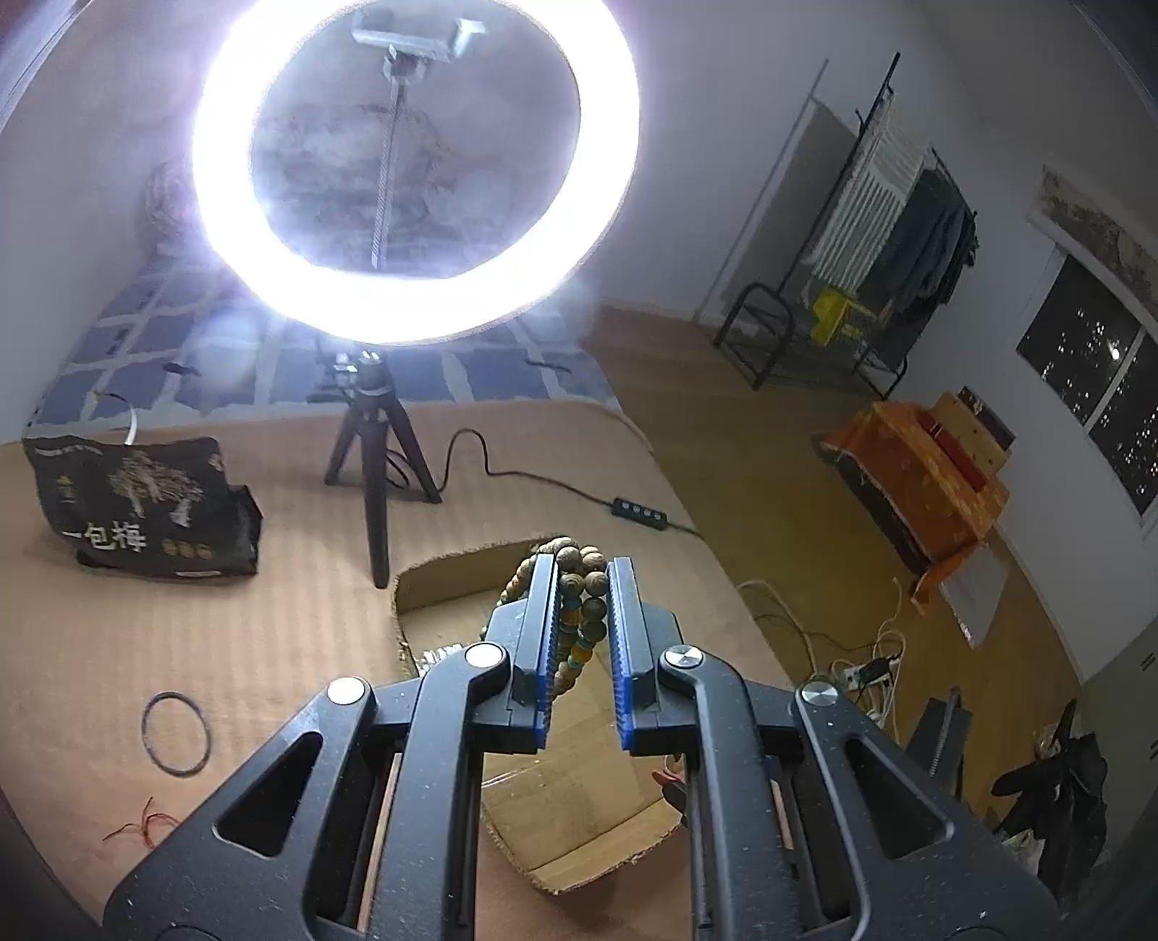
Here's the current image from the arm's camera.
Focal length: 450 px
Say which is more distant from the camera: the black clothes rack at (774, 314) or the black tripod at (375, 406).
the black clothes rack

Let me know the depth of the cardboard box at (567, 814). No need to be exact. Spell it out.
two hundred fifty-six millimetres

